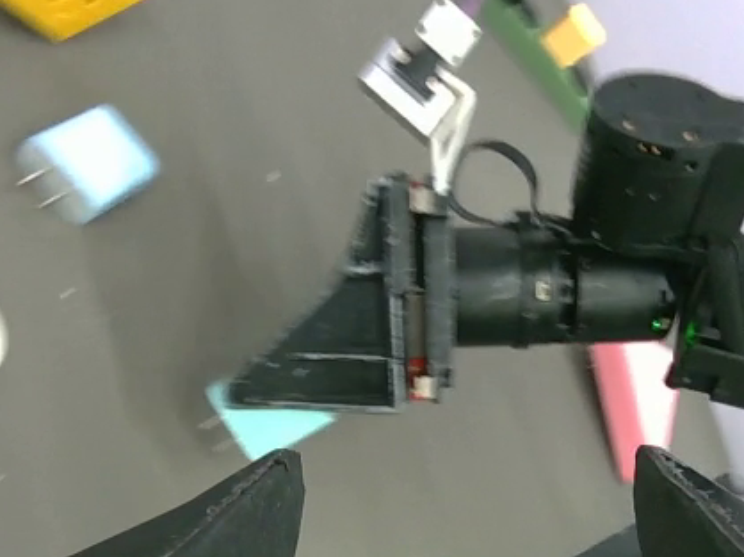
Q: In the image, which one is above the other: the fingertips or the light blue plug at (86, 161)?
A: The light blue plug at (86, 161)
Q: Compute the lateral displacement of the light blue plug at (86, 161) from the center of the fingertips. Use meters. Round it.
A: 0.18 meters left
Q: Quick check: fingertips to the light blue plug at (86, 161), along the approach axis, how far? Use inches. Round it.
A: Approximately 8 inches
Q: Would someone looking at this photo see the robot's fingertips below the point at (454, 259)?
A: Yes
